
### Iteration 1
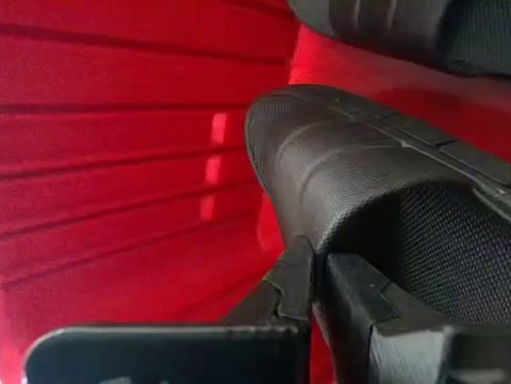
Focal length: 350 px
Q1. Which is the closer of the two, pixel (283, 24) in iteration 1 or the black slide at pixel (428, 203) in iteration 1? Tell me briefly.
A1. The black slide at pixel (428, 203) in iteration 1 sits closer.


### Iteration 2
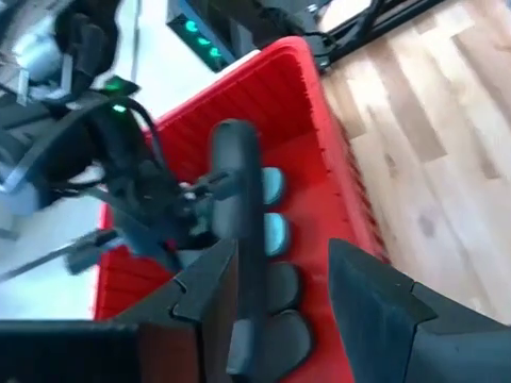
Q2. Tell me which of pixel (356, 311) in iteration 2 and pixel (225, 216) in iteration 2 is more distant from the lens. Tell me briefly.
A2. Pixel (225, 216) in iteration 2 is further away.

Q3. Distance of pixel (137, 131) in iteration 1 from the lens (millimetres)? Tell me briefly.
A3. Roughly 191 mm from the viewpoint.

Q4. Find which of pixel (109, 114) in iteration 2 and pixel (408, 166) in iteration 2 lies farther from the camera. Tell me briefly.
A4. That's pixel (408, 166) in iteration 2.

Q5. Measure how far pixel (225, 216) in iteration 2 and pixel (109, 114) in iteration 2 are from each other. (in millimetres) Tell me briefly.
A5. Estimated: 145 mm.

